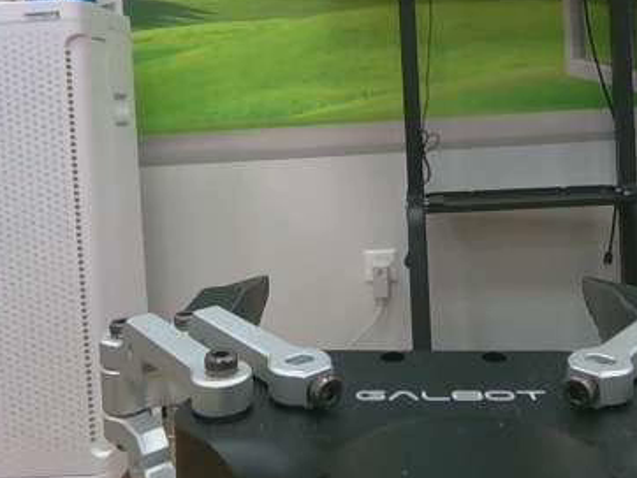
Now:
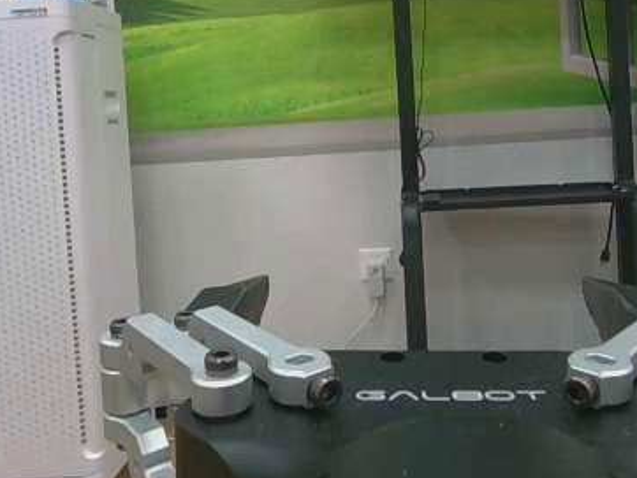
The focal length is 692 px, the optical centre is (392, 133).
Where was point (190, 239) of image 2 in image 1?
[197, 241]
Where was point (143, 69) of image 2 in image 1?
[151, 71]
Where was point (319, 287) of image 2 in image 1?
[324, 288]
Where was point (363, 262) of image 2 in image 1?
[368, 264]
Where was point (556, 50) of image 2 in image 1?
[560, 54]
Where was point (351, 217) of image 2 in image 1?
[356, 218]
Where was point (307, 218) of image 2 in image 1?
[312, 220]
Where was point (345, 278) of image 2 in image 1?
[350, 279]
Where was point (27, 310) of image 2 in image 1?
[37, 309]
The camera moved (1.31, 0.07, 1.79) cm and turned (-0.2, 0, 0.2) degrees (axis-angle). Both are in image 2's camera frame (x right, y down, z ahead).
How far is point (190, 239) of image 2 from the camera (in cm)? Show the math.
Match in image 1: (197, 241)
Lens distortion: small
With the camera's turn undone = (197, 241) rotated by (0.2, 0, -0.2) degrees = (197, 239)
Shift in x = 197 − 190 = 7 px, too small to triangulate
Depth ≈ 180.2 cm
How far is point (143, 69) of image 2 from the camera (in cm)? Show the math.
Match in image 1: (151, 71)
Lens distortion: small
With the camera's turn undone = (151, 71) rotated by (0.2, 0, -0.2) degrees = (151, 69)
Shift in x = 151 − 143 = 8 px, too small to triangulate
Depth ≈ 178.2 cm
